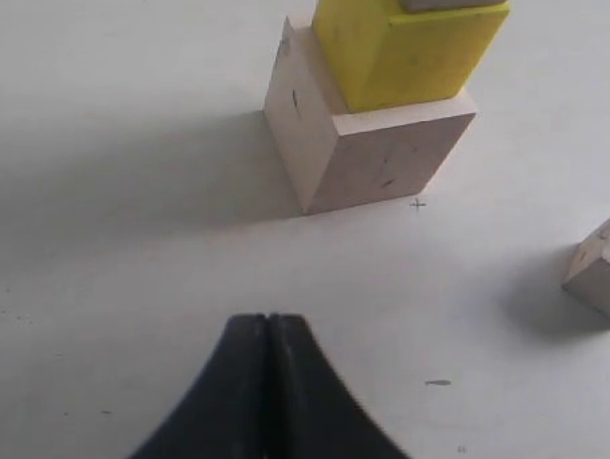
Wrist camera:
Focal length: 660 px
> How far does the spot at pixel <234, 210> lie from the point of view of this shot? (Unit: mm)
about 370 millimeters
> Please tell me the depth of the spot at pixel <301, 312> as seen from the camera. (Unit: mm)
about 349 millimeters
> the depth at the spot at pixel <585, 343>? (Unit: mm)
about 380 millimeters
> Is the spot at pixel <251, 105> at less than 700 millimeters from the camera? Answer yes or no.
yes
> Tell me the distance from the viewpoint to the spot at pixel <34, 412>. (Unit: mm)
about 295 millimeters
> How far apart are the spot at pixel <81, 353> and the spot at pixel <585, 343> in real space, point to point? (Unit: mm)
about 268 millimeters
